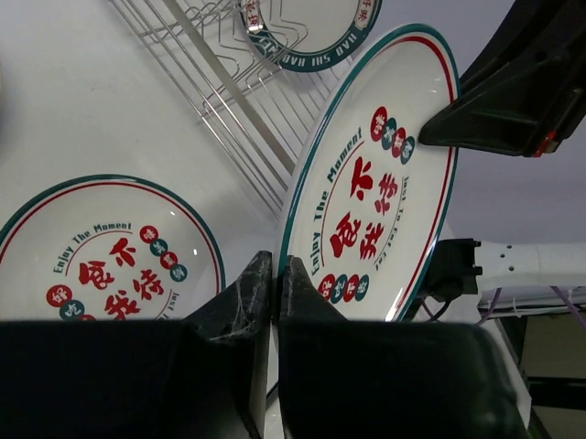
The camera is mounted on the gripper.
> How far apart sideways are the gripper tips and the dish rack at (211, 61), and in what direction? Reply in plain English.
Close to 3.0 inches to the left.
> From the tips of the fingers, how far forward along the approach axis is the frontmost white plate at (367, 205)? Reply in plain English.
2.3 inches ahead.
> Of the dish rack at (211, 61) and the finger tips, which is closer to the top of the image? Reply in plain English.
The dish rack at (211, 61) is nearer the top of the image than the finger tips.
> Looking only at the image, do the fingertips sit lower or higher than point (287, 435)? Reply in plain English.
In the image, the fingertips appear higher than point (287, 435).
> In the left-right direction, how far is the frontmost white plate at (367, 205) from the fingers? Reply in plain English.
It's 1.9 inches to the right.
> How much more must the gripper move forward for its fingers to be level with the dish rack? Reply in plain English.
Looks like 10.3 inches.
